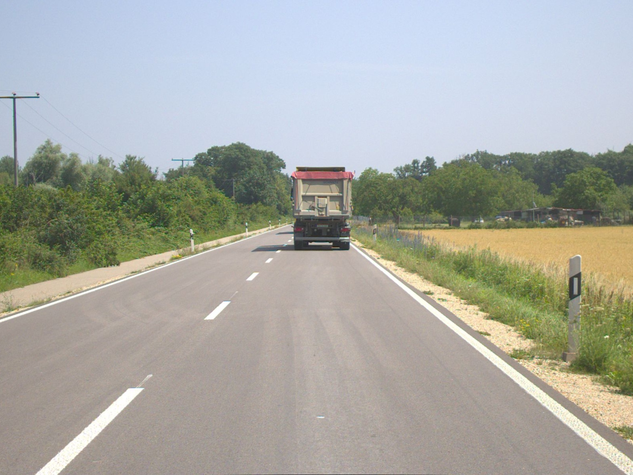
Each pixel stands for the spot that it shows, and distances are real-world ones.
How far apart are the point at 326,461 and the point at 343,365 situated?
5373mm

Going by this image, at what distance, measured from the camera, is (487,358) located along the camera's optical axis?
14.5 meters

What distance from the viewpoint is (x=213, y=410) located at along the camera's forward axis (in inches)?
418

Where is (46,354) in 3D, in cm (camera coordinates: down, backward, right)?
(134, -1563, -311)

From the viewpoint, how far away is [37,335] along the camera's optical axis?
18.3 meters

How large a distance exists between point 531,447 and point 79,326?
11745mm

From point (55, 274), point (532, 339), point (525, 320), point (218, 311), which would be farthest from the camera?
point (55, 274)

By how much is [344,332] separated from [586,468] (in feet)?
31.3

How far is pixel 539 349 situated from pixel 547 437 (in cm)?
678

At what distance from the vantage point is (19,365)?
14.7 meters

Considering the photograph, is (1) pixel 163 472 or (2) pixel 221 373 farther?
(2) pixel 221 373

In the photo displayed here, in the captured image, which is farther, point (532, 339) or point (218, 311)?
point (218, 311)

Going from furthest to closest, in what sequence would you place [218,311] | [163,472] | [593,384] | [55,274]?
[55,274] → [218,311] → [593,384] → [163,472]

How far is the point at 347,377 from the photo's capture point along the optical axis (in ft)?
42.0

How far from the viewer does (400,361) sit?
1426cm

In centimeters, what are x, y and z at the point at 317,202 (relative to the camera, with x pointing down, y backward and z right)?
(-147, -5747, 5)

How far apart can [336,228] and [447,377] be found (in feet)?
148

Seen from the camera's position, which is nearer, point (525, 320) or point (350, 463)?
point (350, 463)

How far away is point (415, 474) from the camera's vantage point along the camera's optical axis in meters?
8.03

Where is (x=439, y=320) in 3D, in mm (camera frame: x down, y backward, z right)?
(1179, -19521, 1777)

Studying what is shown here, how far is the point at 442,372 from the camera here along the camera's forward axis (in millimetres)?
13130

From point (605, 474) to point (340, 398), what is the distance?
3617 mm

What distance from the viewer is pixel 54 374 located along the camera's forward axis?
13.5 m
